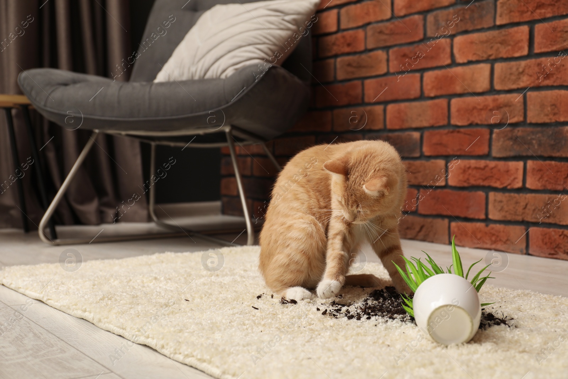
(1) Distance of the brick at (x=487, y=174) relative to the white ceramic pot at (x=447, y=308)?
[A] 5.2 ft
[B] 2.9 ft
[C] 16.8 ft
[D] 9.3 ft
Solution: [B] 2.9 ft
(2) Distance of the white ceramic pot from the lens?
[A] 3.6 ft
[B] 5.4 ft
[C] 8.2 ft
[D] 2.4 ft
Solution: [A] 3.6 ft
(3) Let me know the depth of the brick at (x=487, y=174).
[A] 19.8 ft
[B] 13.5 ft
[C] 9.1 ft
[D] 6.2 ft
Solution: [D] 6.2 ft
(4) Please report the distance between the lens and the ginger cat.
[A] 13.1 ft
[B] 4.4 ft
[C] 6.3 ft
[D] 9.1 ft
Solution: [B] 4.4 ft
